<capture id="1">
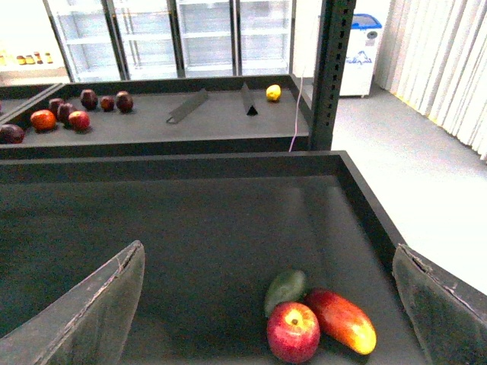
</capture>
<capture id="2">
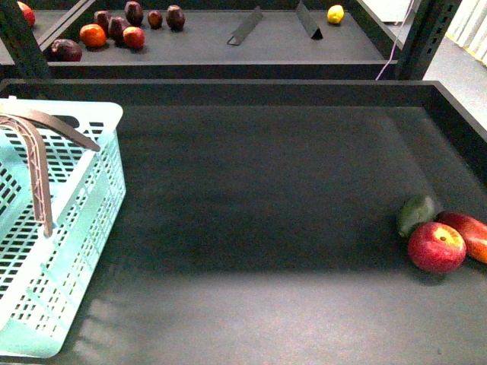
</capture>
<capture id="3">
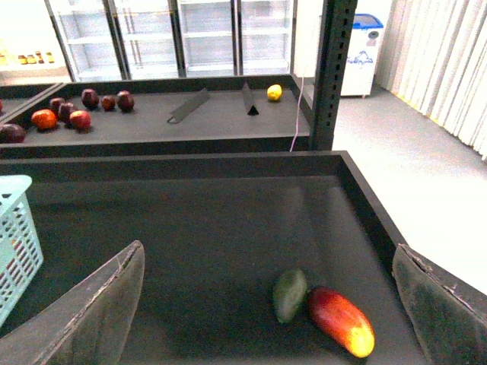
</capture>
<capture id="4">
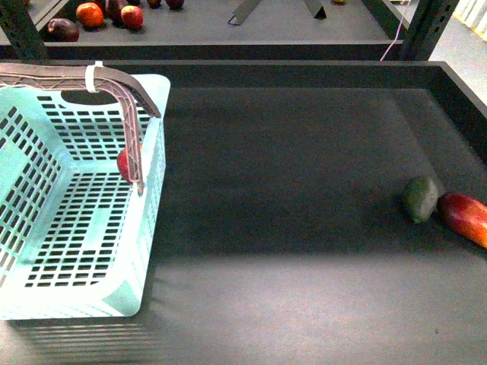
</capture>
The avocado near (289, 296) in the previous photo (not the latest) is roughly 5.3 cm across.
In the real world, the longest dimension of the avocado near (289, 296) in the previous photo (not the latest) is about 9.4 cm.
